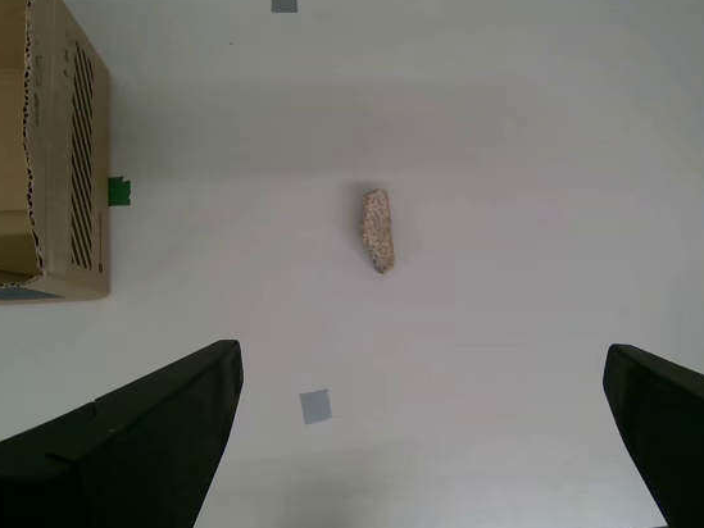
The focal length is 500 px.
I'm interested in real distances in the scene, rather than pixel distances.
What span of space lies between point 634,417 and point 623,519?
41.9cm

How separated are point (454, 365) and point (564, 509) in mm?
155

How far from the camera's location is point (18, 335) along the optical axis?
39.5cm

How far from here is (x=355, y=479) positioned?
40.2 cm

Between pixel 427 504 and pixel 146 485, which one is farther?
pixel 427 504

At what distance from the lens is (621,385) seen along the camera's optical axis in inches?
3.81

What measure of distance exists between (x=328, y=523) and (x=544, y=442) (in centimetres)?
19.5

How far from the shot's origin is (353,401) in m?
0.41

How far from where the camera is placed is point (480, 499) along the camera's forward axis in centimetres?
40.9

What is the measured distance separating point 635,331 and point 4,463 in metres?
0.49

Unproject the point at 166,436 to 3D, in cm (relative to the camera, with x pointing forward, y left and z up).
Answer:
(7.8, 2.8, -2.6)

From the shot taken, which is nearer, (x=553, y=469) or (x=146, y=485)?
(x=146, y=485)

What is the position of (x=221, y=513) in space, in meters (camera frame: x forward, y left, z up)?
(0.388, 0.100, -0.193)

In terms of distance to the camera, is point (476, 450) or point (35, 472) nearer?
point (35, 472)

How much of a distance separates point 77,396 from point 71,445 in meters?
0.38

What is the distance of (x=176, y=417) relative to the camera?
0.08 m

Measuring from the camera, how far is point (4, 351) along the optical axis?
39.3 centimetres

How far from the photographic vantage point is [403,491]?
403 mm

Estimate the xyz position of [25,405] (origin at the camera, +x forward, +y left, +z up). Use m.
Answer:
(0.387, 0.244, -0.106)

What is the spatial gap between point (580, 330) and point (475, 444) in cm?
14.3

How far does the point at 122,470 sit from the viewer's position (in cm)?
6.8
